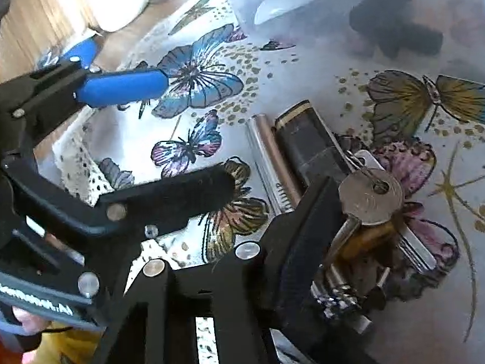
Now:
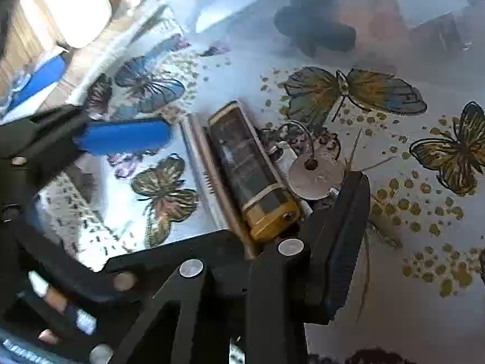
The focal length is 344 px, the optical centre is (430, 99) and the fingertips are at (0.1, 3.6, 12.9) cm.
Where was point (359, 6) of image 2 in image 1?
[438, 9]
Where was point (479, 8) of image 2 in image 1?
out of view
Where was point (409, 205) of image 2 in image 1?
out of view
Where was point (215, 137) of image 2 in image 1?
[287, 142]
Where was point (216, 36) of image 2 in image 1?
[278, 30]
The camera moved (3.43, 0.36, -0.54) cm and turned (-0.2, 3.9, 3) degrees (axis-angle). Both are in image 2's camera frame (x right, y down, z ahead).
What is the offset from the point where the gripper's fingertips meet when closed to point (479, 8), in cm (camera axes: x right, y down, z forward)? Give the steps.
In image 1: out of view, so can't triangulate
Depth by eye ≈ 13.5 cm
Right of the camera ≈ 2.0 cm
Down from the camera ≈ -3.7 cm
Offset = (right, down, depth) − fingertips = (2.0, -3.7, 13.5) − (0.1, 3.6, 12.9) = (1.9, -7.3, 0.6) cm
Between the fingers? no
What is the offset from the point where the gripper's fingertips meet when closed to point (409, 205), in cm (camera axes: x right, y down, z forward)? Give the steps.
In image 1: out of view, so can't triangulate
Depth by eye ≈ 13.2 cm
Right of the camera = (x − centre x) × depth / focal length = (409 − 430) × 13.2 / 344 = -0.8 cm
Down from the camera = (y − centre y) × depth / focal length = (205 − 99) × 13.2 / 344 = 4.1 cm
Offset = (right, down, depth) − fingertips = (-0.8, 4.1, 13.2) − (0.1, 3.6, 12.9) = (-0.9, 0.5, 0.3) cm
Between the fingers? yes
